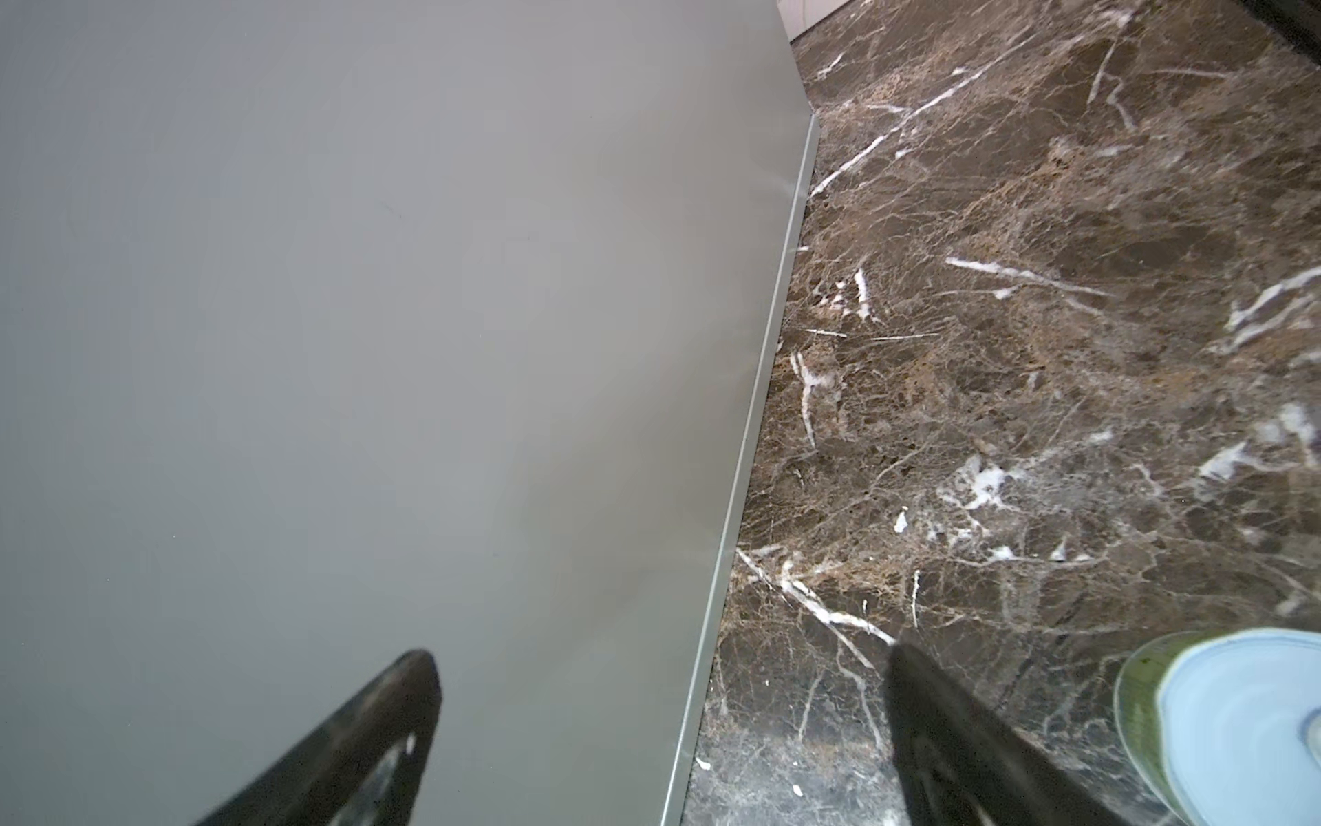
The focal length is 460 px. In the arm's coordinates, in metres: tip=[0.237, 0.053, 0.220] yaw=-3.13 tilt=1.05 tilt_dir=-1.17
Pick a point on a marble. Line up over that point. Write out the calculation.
Marble: at (1034, 489)
Spot straight below the gripper: (865, 660)
Offset right in the image ~ 0.099 m
Offset up in the image ~ 0.075 m
Image right, in the arm's axes = (cos(yaw), sin(yaw)) = (cos(-3.13), sin(-3.13)) = (-1.000, -0.012)
Image up, in the arm's axes = (-sin(yaw), cos(yaw)) = (0.012, -1.000)
Move = offset right * image right + offset up * image up = 0.099 * (-1.000, -0.012) + 0.075 * (0.012, -1.000) = (-0.098, -0.076) m
Goal = tip + move = (0.237, 0.053) + (-0.098, -0.076) = (0.139, -0.023) m
Length of the move = sqrt((-0.098)**2 + (-0.076)**2) = 0.124 m
Lined up to begin with (within 0.02 m)? 0.124 >= 0.02, so no
